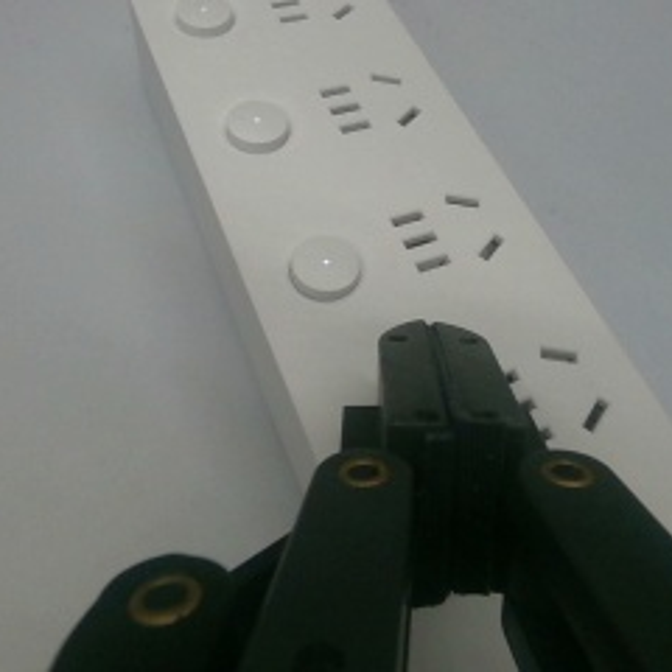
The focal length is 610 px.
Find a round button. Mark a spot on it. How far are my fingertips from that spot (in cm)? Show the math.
Where the fingertips would meet: at (408, 371), depth ≈ 11.2 cm
Round button: at (326, 264), depth ≈ 13.2 cm
Ahead = object depth - fingertip depth = 13.2 - 11.2 = 2.0 cm
Right of the fingertips ≈ -1.6 cm
Down from the fingertips ≈ -2.2 cm
Straight-line distance = √(ahead² + right² + down²) = √(2.0² + (-1.6)² + (-2.2)²) = 3.4 cm
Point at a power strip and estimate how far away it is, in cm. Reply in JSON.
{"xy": [371, 180], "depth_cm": 14.6}
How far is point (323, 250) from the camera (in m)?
0.13
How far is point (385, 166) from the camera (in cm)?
14.9
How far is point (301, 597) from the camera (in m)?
0.05
